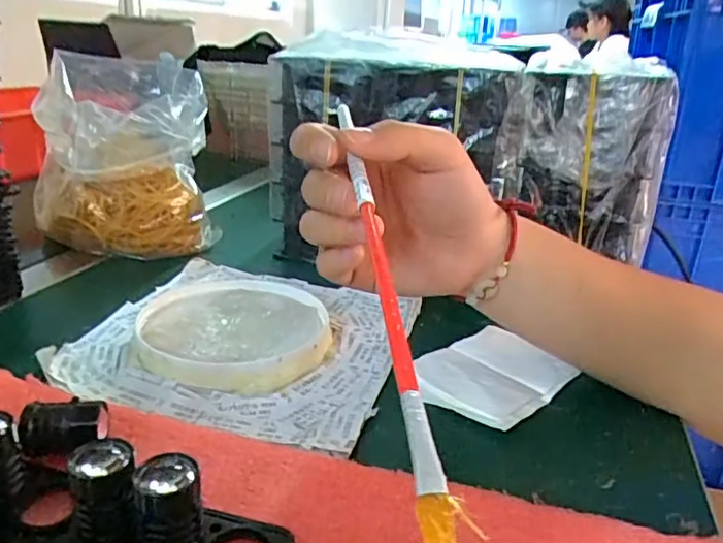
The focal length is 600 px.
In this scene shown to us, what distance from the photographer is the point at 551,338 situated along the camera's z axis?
32.8 cm

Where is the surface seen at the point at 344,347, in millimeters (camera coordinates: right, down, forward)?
(-11, 50, 389)

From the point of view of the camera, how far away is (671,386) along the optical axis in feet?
1.077

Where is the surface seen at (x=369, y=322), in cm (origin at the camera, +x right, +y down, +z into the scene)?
(0.6, 3.6, 41.9)

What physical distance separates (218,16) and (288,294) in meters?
2.523

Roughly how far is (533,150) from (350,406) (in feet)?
0.787

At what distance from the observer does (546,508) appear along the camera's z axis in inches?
9.82

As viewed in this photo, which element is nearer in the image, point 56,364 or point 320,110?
point 56,364

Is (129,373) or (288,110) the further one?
(288,110)

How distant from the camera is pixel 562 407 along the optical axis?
34.3cm

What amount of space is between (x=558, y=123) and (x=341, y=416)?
0.862 feet

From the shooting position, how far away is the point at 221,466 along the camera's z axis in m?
0.268

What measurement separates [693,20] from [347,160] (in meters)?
0.673

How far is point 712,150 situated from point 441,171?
0.657m

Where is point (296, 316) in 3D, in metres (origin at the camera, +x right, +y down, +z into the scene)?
(-0.043, 0.030, 0.398)

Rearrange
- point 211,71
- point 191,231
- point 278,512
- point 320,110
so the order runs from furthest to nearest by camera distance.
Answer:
point 211,71 > point 191,231 > point 320,110 > point 278,512

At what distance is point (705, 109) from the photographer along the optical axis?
75.7 cm

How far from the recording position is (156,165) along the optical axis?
49.2 cm

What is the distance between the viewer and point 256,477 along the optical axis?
264 millimetres

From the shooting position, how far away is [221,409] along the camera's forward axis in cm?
32.1

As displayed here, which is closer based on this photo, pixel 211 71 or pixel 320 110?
pixel 320 110

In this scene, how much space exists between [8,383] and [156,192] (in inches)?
9.06

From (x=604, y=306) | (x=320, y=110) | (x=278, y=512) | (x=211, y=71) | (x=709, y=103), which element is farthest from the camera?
(x=211, y=71)
